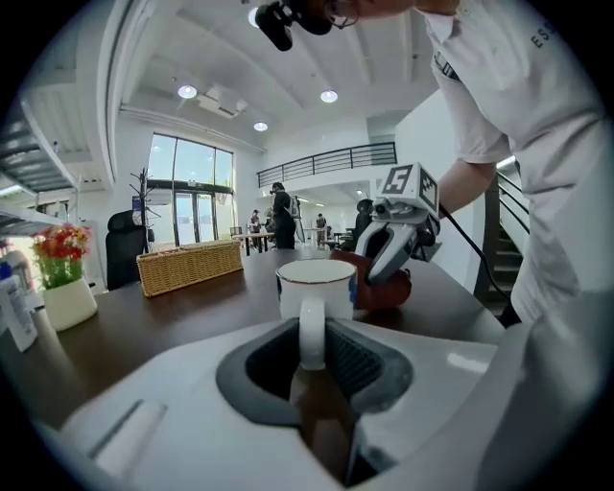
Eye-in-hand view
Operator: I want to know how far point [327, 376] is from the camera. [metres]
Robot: roughly 0.107 meters
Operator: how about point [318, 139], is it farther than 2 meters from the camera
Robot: yes
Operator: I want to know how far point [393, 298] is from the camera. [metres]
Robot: roughly 0.184 meters
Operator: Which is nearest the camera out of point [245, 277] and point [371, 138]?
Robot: point [245, 277]
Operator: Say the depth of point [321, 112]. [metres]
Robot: roughly 4.266 meters
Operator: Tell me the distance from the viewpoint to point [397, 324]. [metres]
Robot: roughly 0.166 meters
